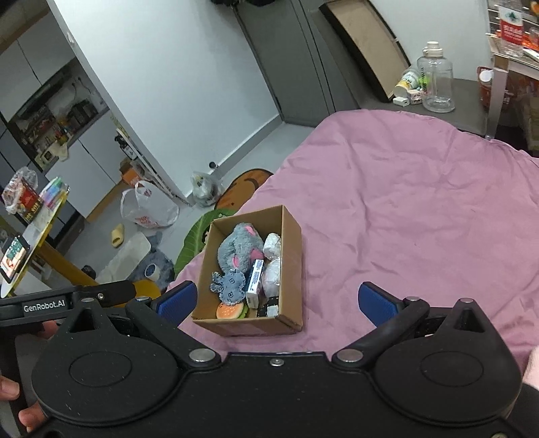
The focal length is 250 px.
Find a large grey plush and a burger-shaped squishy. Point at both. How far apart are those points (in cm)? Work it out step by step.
Large grey plush: pixel (239, 247), depth ≈ 42.8 cm
Burger-shaped squishy: pixel (230, 311), depth ≈ 40.2 cm
Offset across the image ≈ 10.7 cm
Depth offset = 42.8 - 40.2 = 2.6 cm
Distance = √(offset across the image² + depth offset²) = √(10.7² + 2.6²) = 11.0 cm
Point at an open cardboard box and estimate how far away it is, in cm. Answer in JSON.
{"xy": [292, 236], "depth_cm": 41.9}
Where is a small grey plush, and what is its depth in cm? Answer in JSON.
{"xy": [230, 283], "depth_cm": 41.8}
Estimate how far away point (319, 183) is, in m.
0.561
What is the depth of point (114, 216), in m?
1.891
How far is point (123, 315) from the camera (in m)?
0.076
